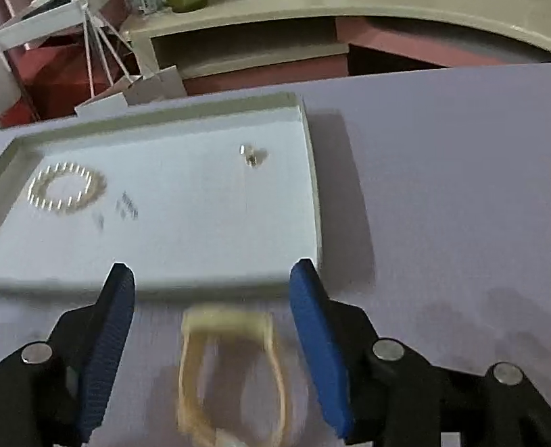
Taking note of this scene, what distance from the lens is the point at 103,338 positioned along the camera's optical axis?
0.086 m

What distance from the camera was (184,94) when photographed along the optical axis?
2.351 ft

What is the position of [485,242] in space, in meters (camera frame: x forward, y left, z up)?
(0.244, -0.135, -0.016)

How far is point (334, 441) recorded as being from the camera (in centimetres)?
18.0

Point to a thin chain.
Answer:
[126,207]

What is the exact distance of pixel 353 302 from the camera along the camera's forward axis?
0.764ft

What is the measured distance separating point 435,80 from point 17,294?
16.17 inches

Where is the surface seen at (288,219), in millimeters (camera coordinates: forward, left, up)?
(280, -9, 2)

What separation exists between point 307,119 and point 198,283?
0.657ft

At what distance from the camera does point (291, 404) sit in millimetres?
194

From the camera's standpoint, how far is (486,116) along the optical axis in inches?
12.98

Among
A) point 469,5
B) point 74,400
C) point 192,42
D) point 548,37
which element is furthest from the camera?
point 192,42

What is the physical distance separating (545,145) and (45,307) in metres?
0.403

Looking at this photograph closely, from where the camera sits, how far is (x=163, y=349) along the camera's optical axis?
225mm

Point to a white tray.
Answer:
(309, 201)

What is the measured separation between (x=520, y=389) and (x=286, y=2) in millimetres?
708

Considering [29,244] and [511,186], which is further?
[29,244]

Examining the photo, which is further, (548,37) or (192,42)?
(192,42)

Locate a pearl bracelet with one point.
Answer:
(67, 190)

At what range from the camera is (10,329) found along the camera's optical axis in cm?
23.8

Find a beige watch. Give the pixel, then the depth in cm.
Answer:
(230,383), 20.7 cm
